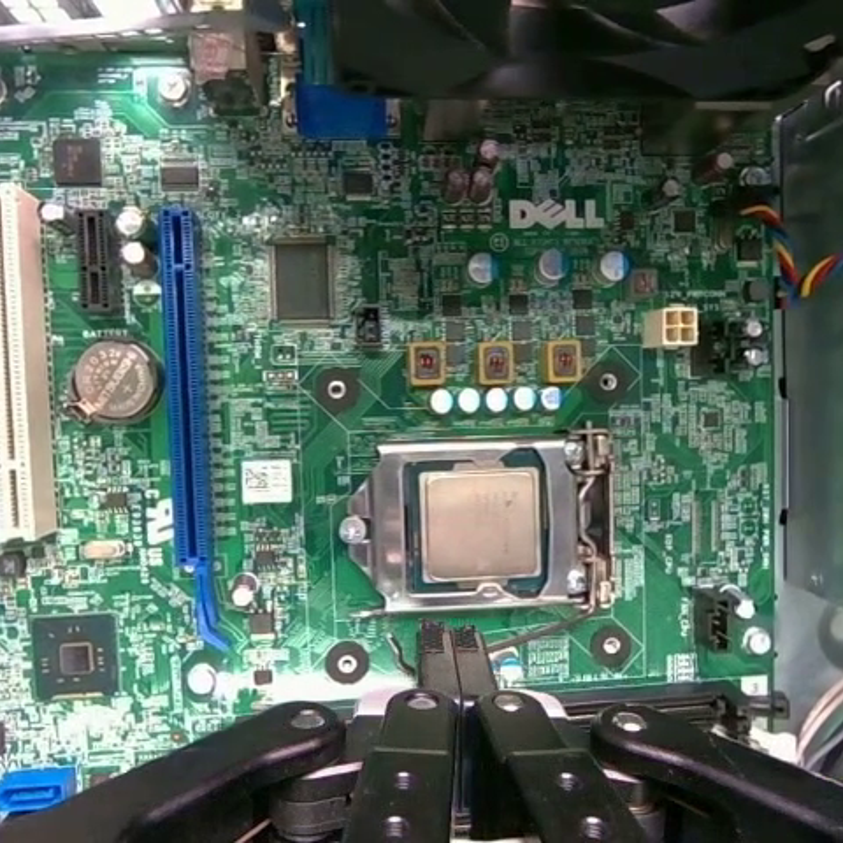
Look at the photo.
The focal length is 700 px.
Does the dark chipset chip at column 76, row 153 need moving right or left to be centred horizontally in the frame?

right

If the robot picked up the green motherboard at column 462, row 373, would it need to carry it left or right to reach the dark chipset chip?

left

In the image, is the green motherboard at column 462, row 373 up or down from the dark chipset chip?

down

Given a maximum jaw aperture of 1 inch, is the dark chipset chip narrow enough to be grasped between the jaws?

yes

